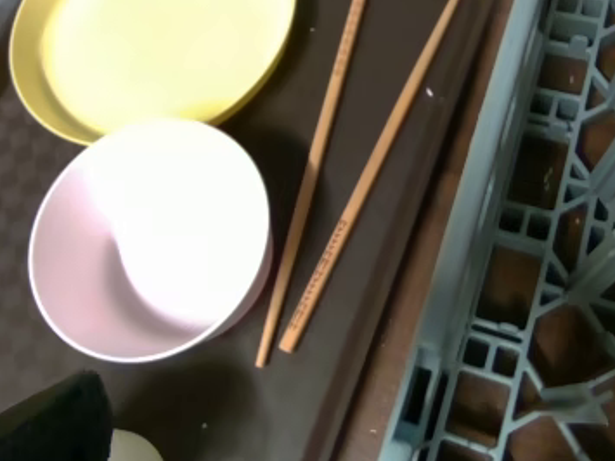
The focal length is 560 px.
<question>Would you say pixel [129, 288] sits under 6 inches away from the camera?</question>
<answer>no</answer>
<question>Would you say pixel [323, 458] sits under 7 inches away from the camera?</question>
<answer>no</answer>
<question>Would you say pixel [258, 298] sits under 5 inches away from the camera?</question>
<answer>no</answer>
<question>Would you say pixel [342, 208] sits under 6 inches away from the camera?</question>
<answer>no</answer>
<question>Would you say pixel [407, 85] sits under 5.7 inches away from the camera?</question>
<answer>no</answer>
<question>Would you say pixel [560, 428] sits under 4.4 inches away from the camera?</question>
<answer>no</answer>
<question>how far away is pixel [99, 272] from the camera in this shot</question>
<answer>The depth is 12.3 inches.</answer>
